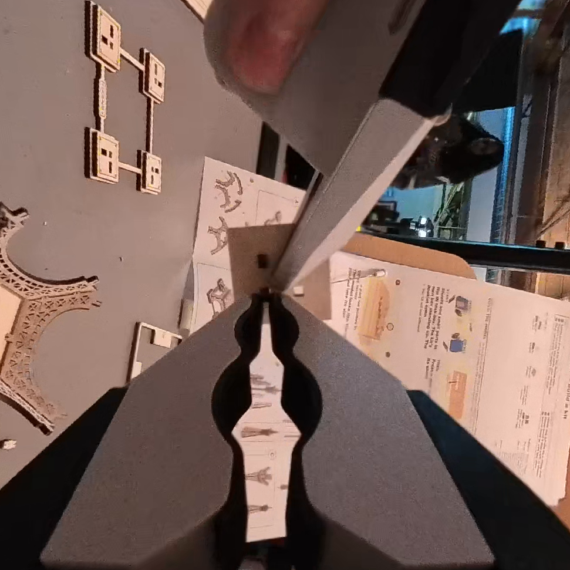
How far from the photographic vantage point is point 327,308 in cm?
16.4

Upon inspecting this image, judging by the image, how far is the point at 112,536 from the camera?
0.062m

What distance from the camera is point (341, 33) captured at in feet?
0.399

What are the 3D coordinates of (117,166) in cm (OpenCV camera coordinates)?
(-9.7, -6.5, 27.7)

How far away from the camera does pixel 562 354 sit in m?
0.679

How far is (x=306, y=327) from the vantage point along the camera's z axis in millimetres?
115

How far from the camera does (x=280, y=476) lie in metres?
0.445

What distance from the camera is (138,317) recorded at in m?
0.326

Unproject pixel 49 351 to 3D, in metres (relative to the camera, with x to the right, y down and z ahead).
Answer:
(-0.120, 0.036, 0.232)

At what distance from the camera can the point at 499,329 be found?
626mm

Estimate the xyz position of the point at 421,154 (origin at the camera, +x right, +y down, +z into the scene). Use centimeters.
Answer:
(54.2, -50.3, 201.4)

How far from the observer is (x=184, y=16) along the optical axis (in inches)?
14.65
